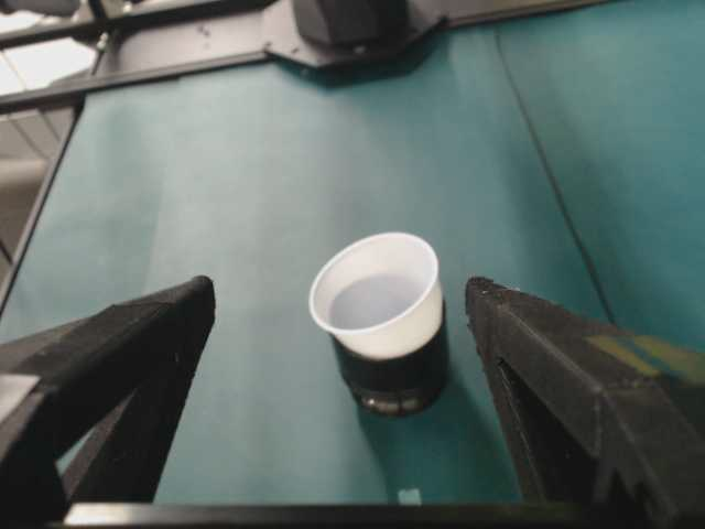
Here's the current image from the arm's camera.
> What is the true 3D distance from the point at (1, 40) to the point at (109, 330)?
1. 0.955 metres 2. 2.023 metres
1
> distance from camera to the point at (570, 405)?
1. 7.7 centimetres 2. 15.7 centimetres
1
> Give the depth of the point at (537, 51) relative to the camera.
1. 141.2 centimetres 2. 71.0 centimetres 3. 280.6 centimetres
2
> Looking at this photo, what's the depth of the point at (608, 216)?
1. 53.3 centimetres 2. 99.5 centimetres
1
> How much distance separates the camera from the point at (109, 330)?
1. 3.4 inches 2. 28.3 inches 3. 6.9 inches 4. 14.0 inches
1
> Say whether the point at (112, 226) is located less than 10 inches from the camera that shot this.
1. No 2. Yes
1
